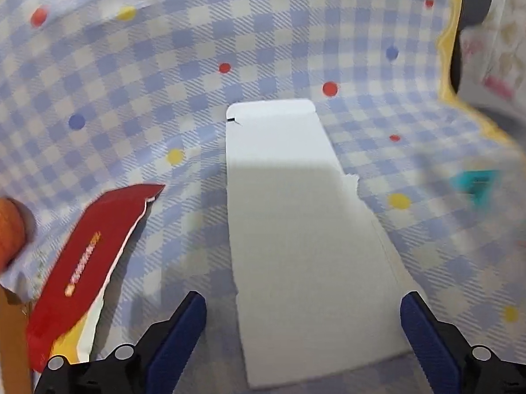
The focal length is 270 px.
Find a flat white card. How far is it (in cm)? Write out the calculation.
Position in the image: (300, 232)
Endpoints: (230, 248), (384, 231)
Size in the image = √((384 - 230)² + (248 - 231)²) = 155 px
Real size ≈ 8.5 cm
Distance from the camera = focal length × real size / size in the image = 270 × 8.5 / 155 = 14.8 cm
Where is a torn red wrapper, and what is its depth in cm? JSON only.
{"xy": [92, 259], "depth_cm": 13.3}
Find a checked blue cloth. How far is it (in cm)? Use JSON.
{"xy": [256, 33], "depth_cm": 16.9}
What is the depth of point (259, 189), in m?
0.163
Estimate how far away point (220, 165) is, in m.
0.190
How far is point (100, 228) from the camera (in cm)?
15.4
